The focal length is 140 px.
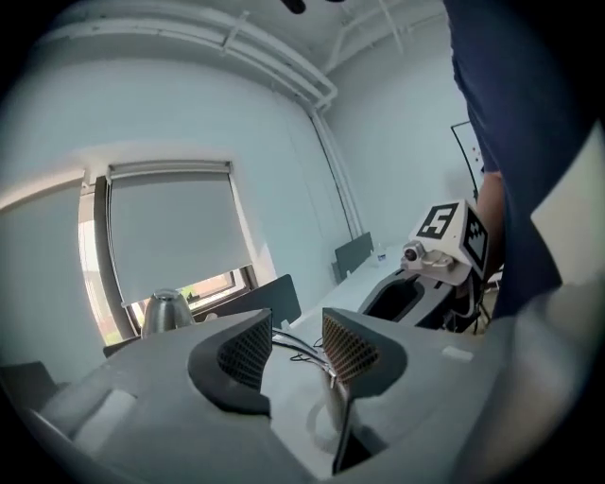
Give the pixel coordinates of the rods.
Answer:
(298, 345)

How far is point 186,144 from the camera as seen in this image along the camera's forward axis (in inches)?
20.80

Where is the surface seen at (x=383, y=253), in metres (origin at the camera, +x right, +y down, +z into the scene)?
(0.638, 0.104, 1.026)

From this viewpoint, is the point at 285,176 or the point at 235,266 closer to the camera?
the point at 235,266

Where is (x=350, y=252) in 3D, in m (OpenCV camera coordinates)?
(0.399, 0.102, 1.138)

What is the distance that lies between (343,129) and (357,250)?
1.51 meters

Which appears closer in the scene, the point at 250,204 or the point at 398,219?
the point at 250,204

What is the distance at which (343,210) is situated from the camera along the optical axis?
1488 millimetres

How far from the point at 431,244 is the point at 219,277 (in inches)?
48.34

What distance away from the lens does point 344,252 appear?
1075mm

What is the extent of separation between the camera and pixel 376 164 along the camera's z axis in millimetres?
1391

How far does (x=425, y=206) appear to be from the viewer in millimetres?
1184

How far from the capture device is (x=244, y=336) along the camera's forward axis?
75 mm

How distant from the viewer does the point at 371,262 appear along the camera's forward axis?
1.23 m

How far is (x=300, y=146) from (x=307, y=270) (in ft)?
3.61

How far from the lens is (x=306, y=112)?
57.78 inches

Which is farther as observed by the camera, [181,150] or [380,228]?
[380,228]

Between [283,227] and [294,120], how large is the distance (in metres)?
1.23
